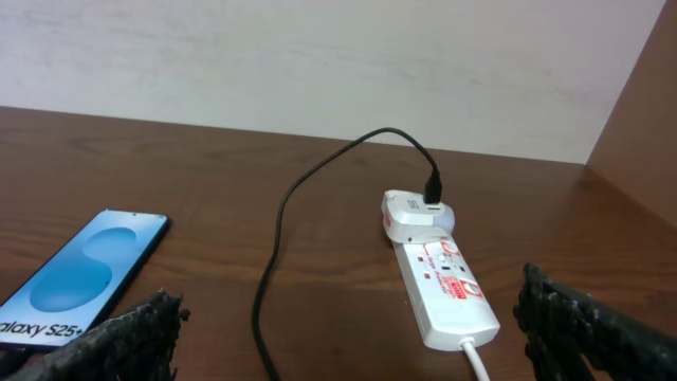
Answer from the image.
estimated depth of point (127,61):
20.8 inches
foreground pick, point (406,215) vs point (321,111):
point (406,215)
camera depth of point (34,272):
10.9 inches
